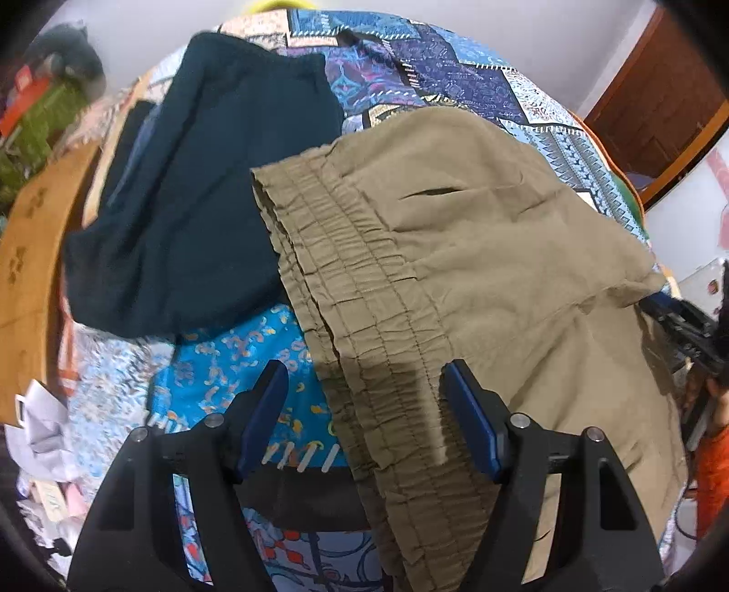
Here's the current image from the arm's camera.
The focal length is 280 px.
> Give a pixel on a dark teal garment, and its distance along the optical axis in centimeters.
(205, 182), 18.9 cm
